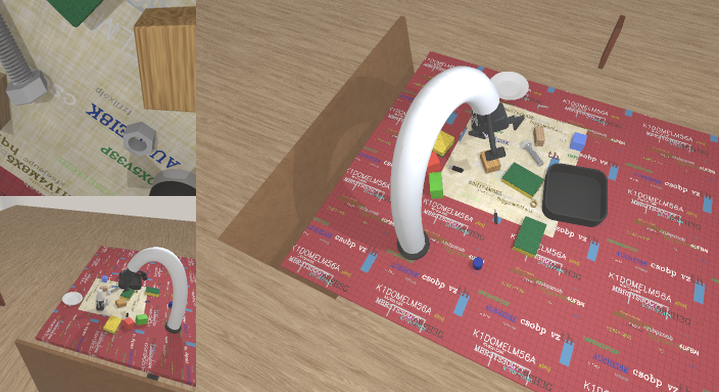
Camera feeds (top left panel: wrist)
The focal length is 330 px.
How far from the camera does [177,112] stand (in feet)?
0.890

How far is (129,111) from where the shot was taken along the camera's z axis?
0.289 metres

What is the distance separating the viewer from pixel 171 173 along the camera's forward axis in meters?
0.304

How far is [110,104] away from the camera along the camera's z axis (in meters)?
0.292

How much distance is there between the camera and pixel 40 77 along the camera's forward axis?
0.941ft

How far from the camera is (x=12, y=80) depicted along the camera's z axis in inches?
11.22

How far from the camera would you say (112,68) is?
27.0 centimetres

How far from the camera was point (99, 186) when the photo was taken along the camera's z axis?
0.362 m
